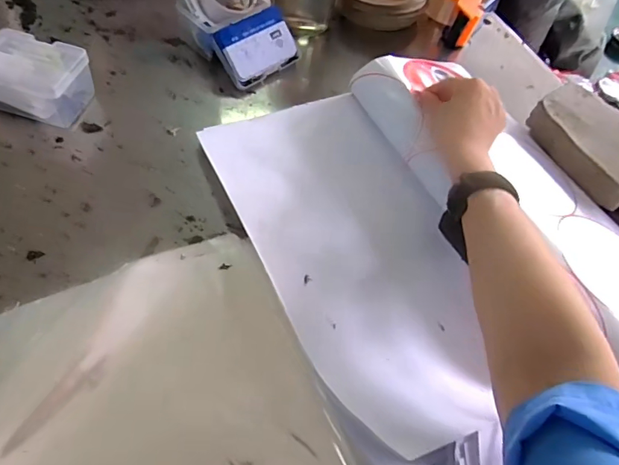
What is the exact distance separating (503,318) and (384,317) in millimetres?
149

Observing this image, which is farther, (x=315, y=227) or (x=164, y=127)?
(x=164, y=127)

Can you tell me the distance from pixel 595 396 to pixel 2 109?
0.689m

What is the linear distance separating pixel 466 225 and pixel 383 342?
0.144 m

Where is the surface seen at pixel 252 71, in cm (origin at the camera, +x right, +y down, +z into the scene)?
(-8.6, -23.9, 64.3)

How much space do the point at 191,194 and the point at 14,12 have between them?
0.469 meters

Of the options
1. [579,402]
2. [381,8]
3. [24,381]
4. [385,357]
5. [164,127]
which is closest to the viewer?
[579,402]

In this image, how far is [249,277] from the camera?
475mm

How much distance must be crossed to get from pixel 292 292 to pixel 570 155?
1.410ft

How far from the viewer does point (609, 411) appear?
0.943 feet

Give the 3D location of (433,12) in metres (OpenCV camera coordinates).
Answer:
(0.224, -0.405, 0.830)

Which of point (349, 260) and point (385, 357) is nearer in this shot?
point (385, 357)

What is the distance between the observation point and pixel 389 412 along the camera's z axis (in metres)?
0.399

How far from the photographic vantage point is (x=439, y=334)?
495 mm

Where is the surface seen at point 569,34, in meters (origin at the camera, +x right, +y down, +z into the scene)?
(0.864, -0.668, 1.576)

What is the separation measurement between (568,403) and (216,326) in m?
0.290

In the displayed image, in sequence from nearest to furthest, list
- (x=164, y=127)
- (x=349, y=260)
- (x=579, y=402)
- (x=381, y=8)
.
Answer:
(x=579, y=402) < (x=349, y=260) < (x=164, y=127) < (x=381, y=8)

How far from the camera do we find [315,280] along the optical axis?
49.1cm

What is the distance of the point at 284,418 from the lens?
1.384 feet

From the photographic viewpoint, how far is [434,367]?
1.504ft

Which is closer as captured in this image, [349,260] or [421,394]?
[421,394]

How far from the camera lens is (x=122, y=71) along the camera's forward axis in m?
0.635

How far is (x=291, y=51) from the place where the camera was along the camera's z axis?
68.4 cm
